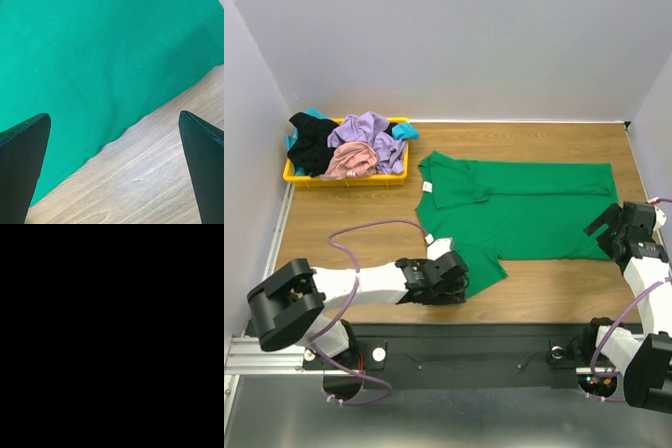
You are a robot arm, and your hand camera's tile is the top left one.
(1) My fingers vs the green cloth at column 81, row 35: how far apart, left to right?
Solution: 3.8 cm to the left
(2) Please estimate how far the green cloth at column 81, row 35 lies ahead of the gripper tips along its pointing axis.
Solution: 12.0 cm
